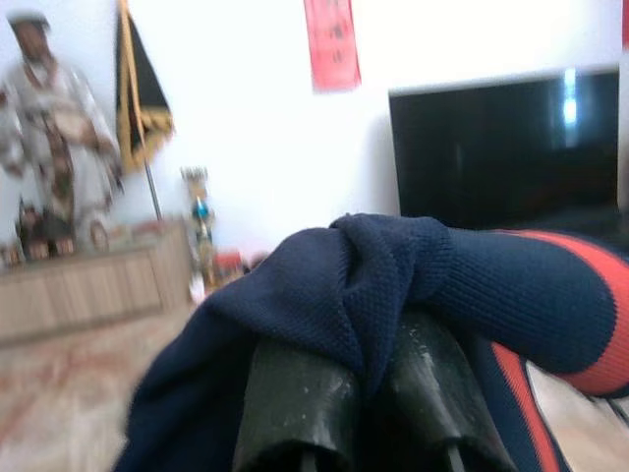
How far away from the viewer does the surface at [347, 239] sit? 2.8 inches
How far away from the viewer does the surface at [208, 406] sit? 3.5 inches
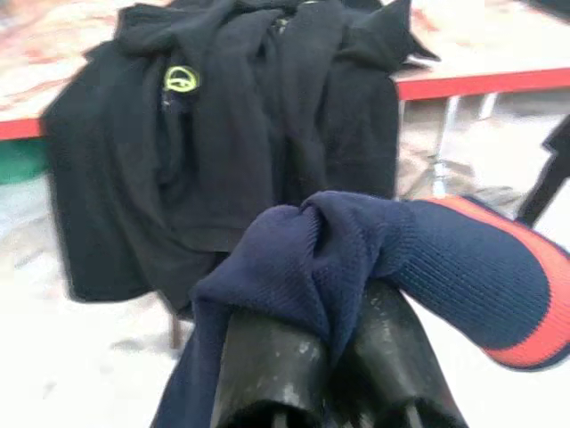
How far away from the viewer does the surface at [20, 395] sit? 32.8 inches
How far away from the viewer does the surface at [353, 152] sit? 11.7 inches
